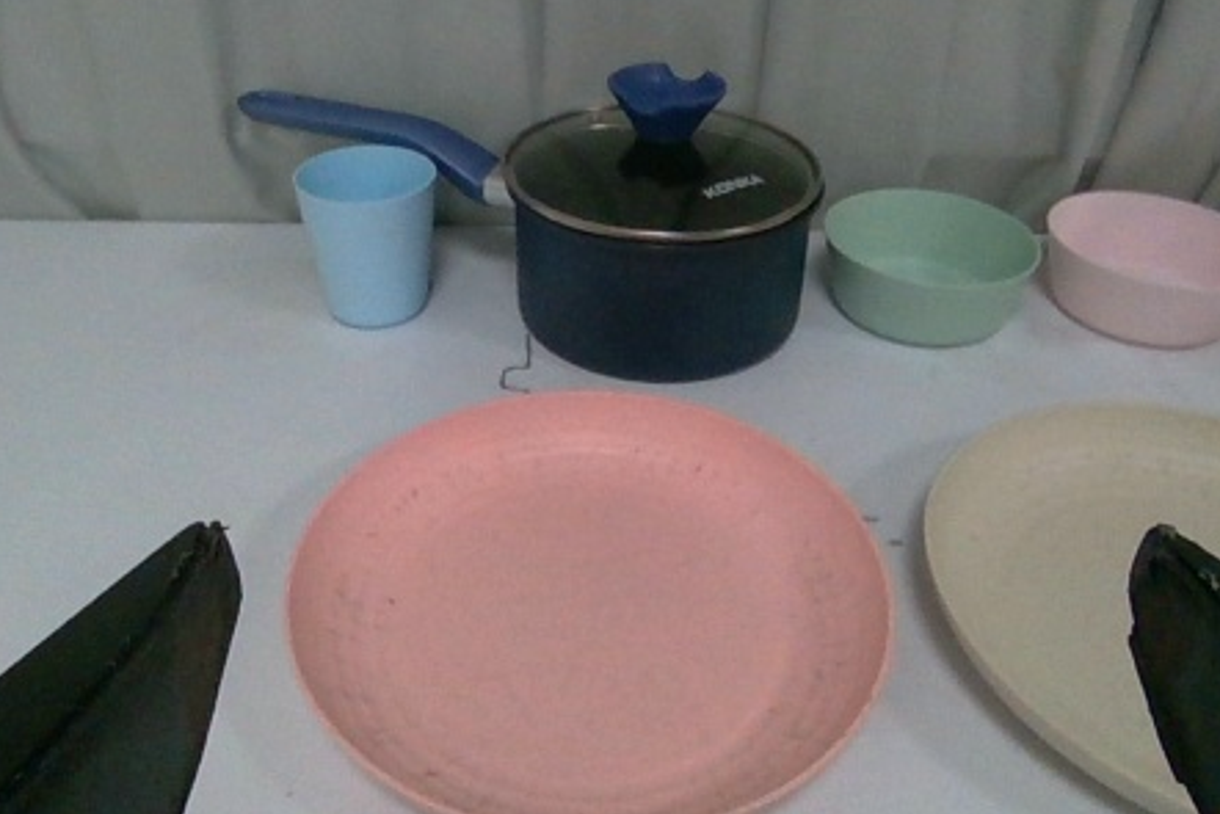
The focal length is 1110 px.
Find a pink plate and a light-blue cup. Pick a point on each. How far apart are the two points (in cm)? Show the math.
Pink plate: pixel (594, 616), depth ≈ 43.7 cm
Light-blue cup: pixel (368, 197), depth ≈ 63.1 cm
Offset in the image plane ≈ 22.2 cm
Depth offset = 63.1 - 43.7 = 19.4 cm
Distance = √(offset in the image plane² + depth offset²) = √(22.2² + 19.4²) = 29.5 cm
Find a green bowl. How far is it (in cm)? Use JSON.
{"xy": [906, 244], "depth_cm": 67.3}
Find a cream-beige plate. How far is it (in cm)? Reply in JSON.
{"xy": [1041, 509], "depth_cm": 47.1}
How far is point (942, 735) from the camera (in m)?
0.394
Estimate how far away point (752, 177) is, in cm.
56.7
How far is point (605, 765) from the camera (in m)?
0.378
